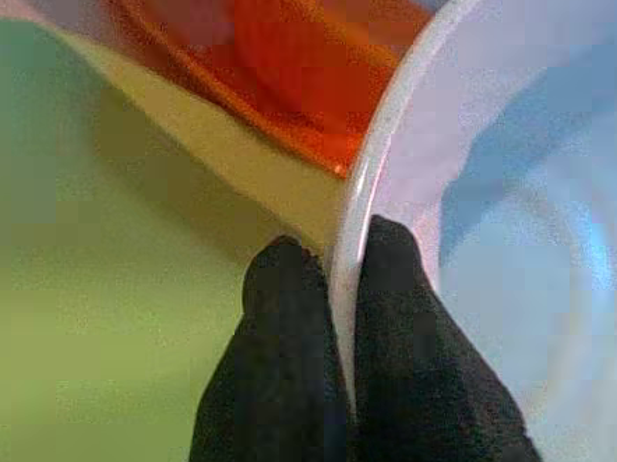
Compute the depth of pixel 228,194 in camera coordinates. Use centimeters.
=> The depth of pixel 228,194 is 19.9 centimeters.
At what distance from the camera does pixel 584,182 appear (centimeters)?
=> From where the picture was taken, pixel 584,182 is about 15.2 centimeters away.
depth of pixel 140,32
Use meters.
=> The camera is separated from pixel 140,32 by 0.249 meters.
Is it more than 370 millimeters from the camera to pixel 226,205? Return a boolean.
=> false
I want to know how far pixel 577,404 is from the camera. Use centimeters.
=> Seen from the camera, pixel 577,404 lies at a depth of 15.9 centimeters.
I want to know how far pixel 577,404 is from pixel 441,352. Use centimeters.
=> distance from pixel 577,404 to pixel 441,352 is roughly 11.6 centimeters
